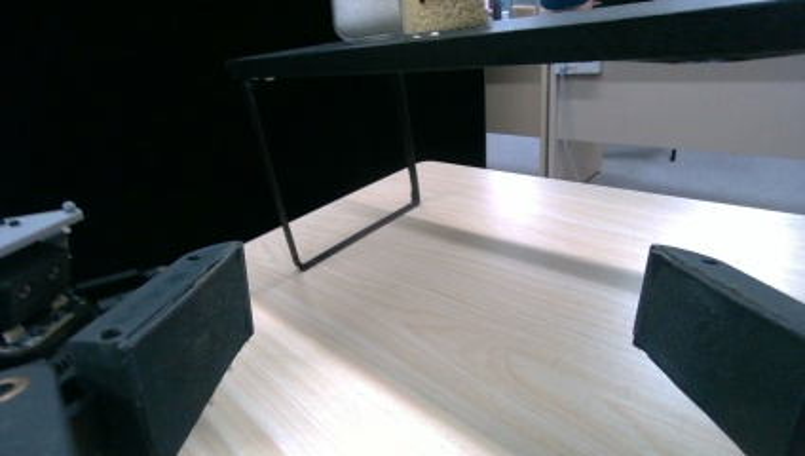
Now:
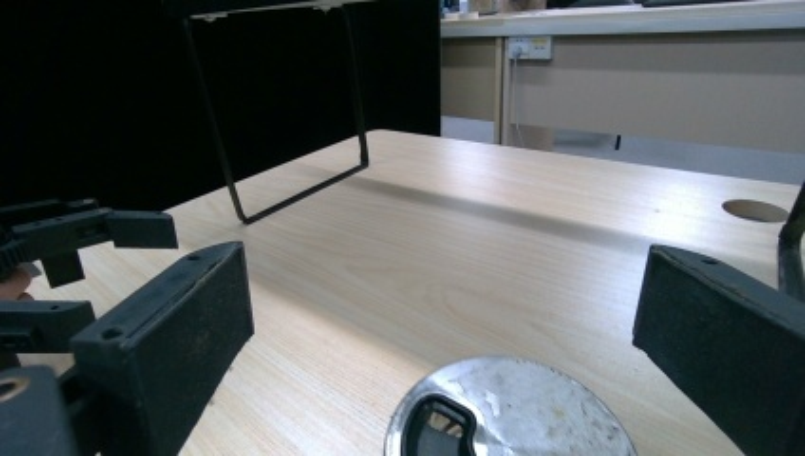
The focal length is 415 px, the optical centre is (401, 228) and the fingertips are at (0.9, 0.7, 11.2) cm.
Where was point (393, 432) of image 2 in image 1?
out of view
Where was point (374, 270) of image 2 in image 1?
[433, 328]
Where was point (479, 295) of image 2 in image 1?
[545, 362]
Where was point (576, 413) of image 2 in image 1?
out of view
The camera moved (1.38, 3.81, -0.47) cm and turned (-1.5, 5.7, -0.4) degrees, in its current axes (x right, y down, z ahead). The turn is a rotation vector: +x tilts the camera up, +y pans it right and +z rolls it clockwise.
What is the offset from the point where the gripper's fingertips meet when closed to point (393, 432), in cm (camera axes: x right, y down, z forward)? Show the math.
In image 1: out of view, so can't triangulate
Depth ≈ 9.6 cm
Right of the camera = (x − centre x) × depth ÷ focal length = (393 − 401) × 9.6 ÷ 415 = -0.2 cm
Down from the camera = (y − centre y) × depth ÷ focal length = (432 − 228) × 9.6 ÷ 415 = 4.7 cm
Offset = (right, down, depth) − fingertips = (-0.2, 4.7, 9.6) − (0.9, 0.7, 11.2) = (-1.1, 4.0, -1.6) cm
Between the fingers? no
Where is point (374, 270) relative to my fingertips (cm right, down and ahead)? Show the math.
In image 1: (433, 328)
Lens distortion: small
With the camera's turn undone = (433, 328) rotated by (1.5, -5.7, 0.4) degrees = (391, 316)
Disparity in y = 316 − 270 = 46 px
Pixels from centre = 316 − 228 = 88 px
Depth = (focal length × move down − pixels from centre × move ahead) ÷ disparity = (415 × 3.81 − 88 × (-0.47)) ÷ 46 = (1581.15 − (-41.36)) ÷ 46 = 1622.51 ÷ 46 = 35.3 cm
Right of the camera = (x − centre x) × depth ÷ focal length = (374 − 401) × 35.3 ÷ 415 = -2.3 cm
Down from the camera = (y − centre y) × depth ÷ focal length = (270 − 228) × 35.3 ÷ 415 = 3.6 cm
Offset = (right, down, depth) − fingertips = (-2.3, 3.6, 35.3) − (0.9, 0.7, 11.2) = (-3.2, 2.9, 24.1) cm
Between the fingers? no
